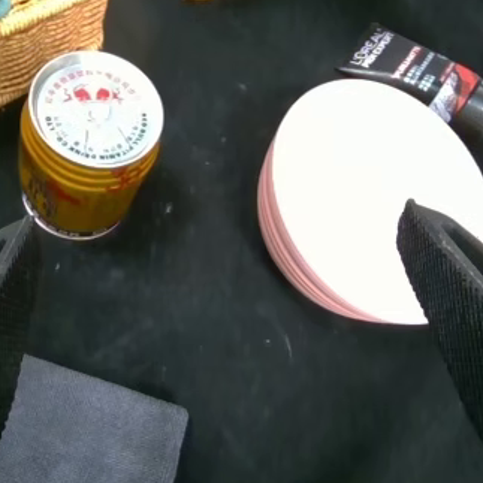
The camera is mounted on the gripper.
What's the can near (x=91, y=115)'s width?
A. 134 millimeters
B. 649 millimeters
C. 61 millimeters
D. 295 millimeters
C.
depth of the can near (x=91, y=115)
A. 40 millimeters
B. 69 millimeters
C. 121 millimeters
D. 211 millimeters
D.
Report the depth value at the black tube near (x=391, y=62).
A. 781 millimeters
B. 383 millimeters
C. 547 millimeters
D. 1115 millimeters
B.
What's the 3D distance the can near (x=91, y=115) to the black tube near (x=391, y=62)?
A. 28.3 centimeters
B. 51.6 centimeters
A.
